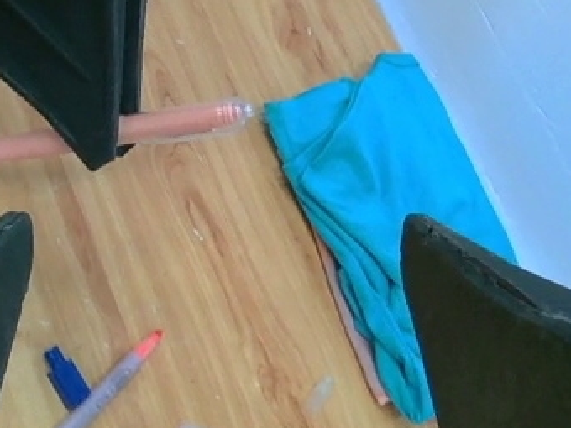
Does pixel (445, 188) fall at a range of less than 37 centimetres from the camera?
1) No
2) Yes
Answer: 1
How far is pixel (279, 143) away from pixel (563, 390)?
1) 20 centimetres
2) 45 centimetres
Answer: 2
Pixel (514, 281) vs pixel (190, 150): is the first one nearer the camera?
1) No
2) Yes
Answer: 2
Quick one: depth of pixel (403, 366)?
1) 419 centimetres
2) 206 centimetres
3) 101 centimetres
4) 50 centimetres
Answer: 4
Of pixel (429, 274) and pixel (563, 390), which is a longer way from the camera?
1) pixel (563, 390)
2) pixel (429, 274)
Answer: 2
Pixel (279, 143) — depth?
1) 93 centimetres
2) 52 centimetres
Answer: 2
